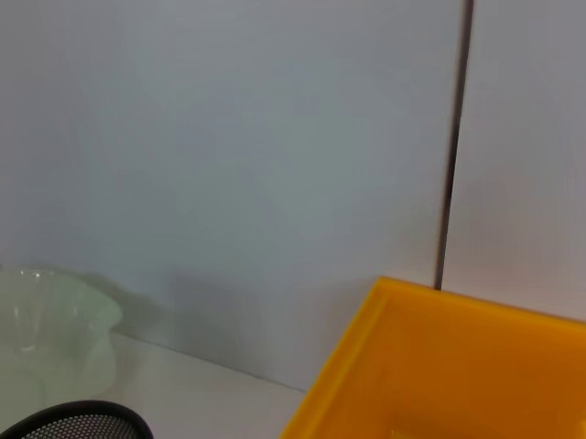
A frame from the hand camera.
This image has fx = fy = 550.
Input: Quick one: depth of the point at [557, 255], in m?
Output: 0.292 meters
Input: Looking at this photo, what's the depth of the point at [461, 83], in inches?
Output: 10.7 inches
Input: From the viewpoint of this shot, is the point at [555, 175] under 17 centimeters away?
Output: no
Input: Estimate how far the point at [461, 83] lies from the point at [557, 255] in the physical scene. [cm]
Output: 10.4 centimeters
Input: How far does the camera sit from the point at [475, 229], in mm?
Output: 304 millimeters
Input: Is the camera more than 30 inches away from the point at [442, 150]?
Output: no
